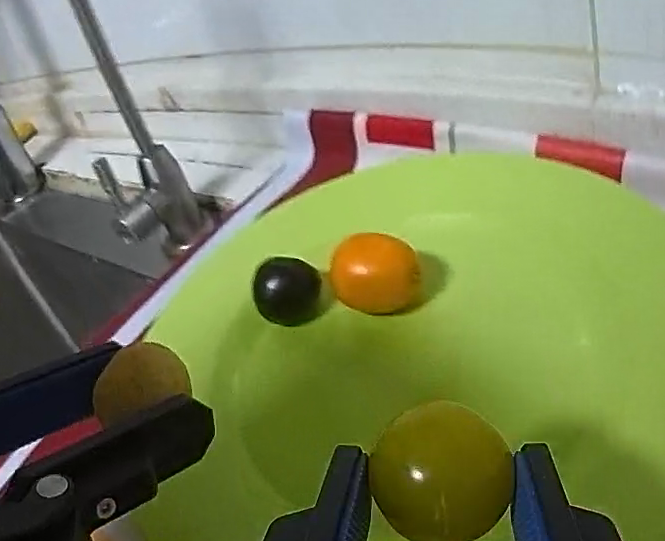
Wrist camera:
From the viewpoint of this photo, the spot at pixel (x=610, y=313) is 0.195 metres away.
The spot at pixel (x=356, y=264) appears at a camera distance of 0.227 metres.
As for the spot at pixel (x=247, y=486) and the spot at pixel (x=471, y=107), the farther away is the spot at pixel (x=471, y=107).
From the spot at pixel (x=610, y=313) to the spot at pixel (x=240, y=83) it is 0.278 metres.
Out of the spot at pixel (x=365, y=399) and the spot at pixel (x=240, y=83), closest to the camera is the spot at pixel (x=365, y=399).
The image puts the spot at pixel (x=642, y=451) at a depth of 0.150 metres.
